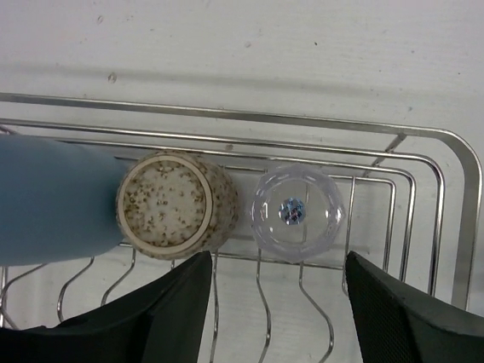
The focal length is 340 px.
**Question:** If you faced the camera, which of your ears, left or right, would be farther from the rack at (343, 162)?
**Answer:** Right.

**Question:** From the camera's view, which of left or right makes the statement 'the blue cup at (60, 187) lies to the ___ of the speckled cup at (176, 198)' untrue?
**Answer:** Right.

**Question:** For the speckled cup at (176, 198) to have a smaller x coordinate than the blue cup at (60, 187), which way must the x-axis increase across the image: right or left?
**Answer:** Left.

